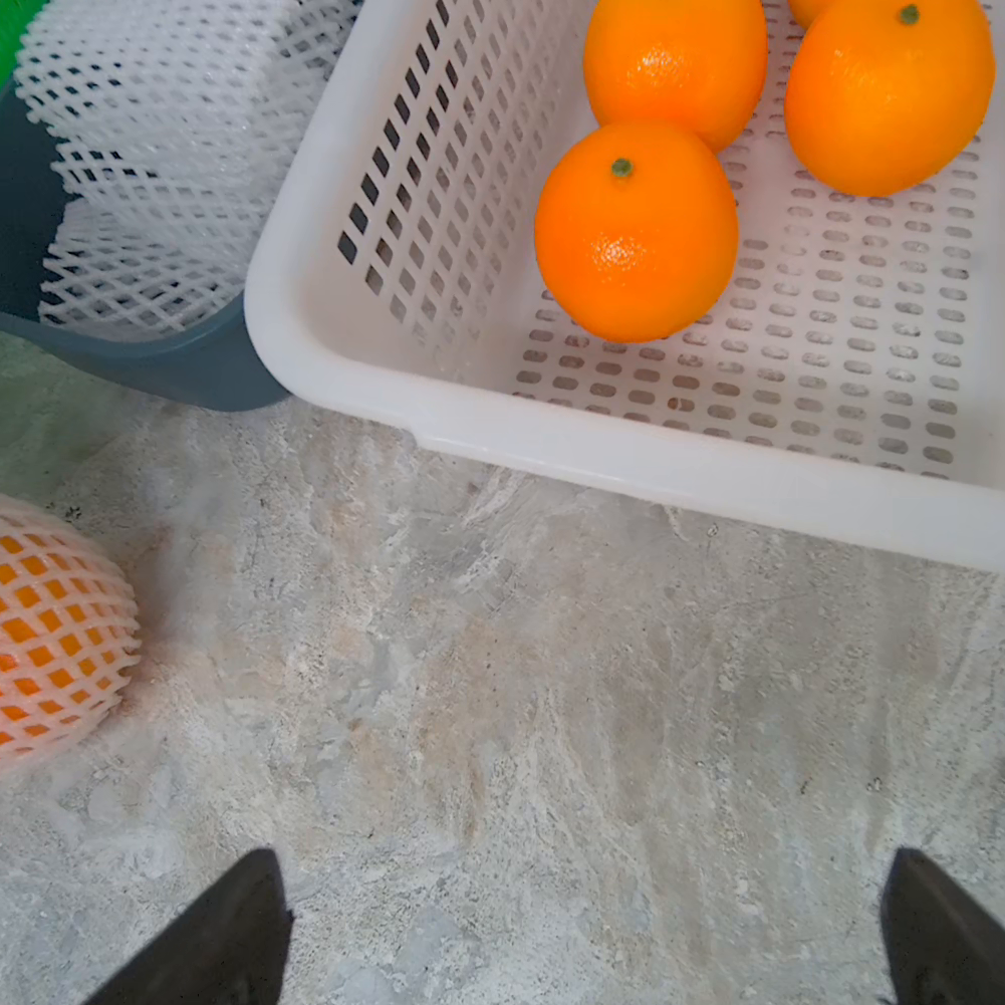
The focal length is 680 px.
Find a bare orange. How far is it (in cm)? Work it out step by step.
Pixel: (895, 70)
Edge pixels: (824, 11), (958, 154)
Size in pixels = sqrt((958 - 824)^2 + (154 - 11)^2) = 196 px
Real size: about 7.2 cm
Distance = focal length * real size / size in pixels = 680 * 7.2 / 196 = 25.0 cm
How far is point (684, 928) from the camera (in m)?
0.216
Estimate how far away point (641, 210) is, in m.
0.229
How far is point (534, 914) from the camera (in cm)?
22.3
